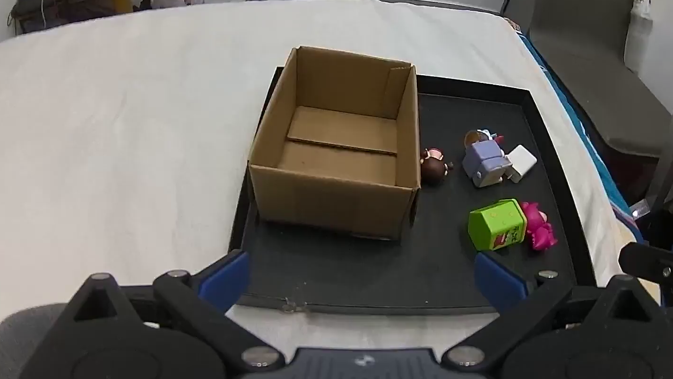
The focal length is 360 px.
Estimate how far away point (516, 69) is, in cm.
65.2
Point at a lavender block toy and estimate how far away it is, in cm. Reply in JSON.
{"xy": [484, 162], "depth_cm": 42.8}
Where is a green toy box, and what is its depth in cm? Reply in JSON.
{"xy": [497, 225], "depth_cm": 36.2}
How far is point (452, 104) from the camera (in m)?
0.553
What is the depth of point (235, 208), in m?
0.398
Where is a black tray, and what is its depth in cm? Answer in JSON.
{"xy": [300, 268], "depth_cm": 36.1}
